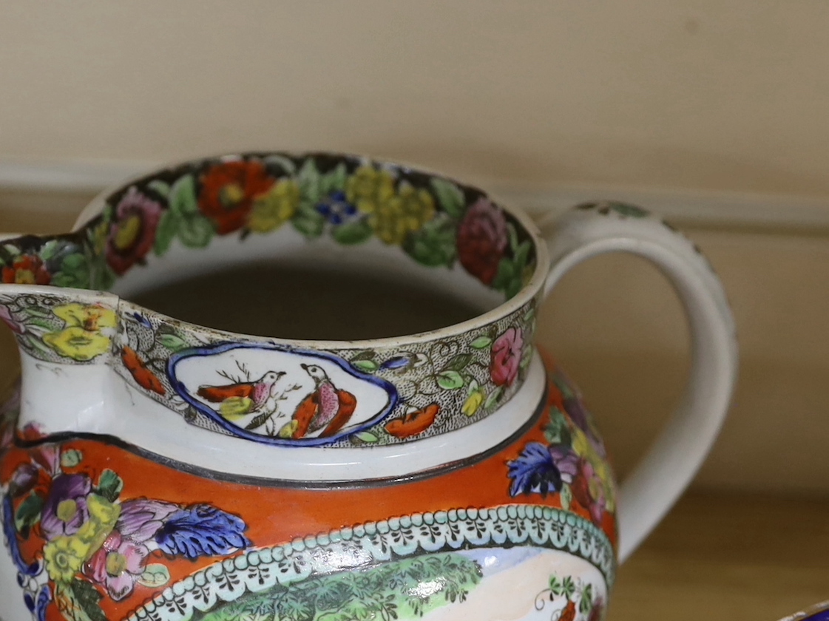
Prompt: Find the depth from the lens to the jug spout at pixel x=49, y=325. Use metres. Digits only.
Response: 0.481

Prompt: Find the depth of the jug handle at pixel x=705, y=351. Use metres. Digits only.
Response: 0.557

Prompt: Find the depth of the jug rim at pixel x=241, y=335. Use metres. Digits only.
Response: 0.462

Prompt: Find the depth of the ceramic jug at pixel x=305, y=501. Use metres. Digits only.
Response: 0.477

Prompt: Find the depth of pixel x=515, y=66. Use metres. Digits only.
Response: 0.641

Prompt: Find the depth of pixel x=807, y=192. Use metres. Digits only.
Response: 0.666

